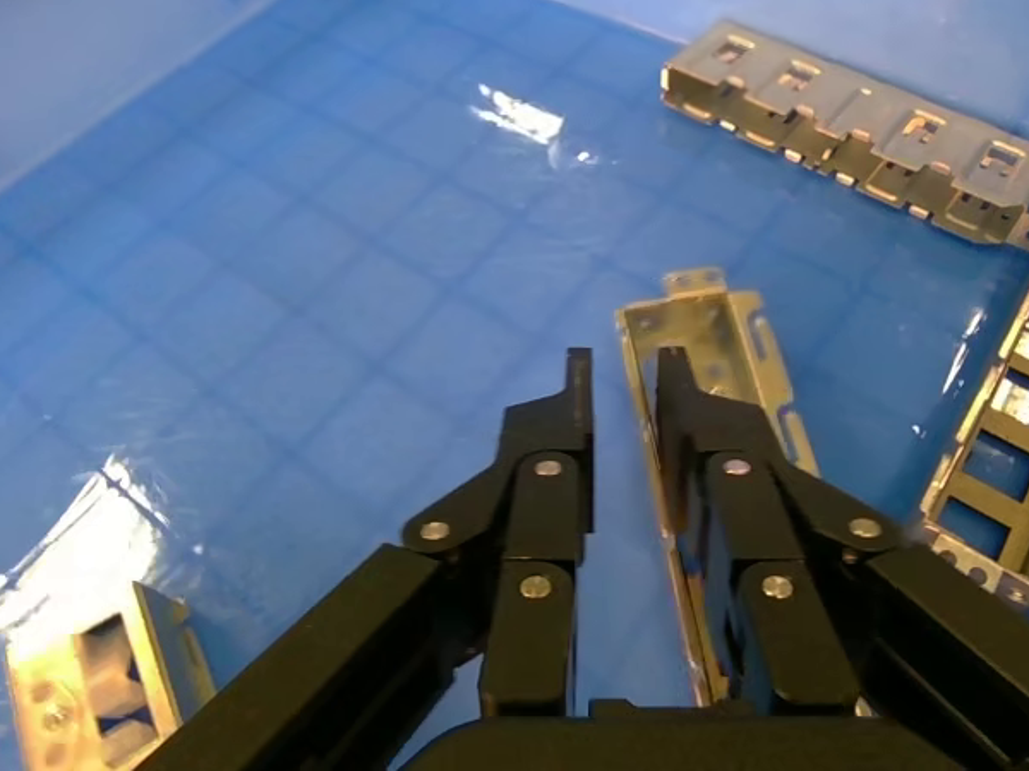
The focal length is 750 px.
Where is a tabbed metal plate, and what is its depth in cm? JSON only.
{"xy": [932, 161], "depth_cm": 21.2}
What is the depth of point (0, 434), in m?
0.201
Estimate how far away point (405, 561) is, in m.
0.099
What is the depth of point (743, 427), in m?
0.136
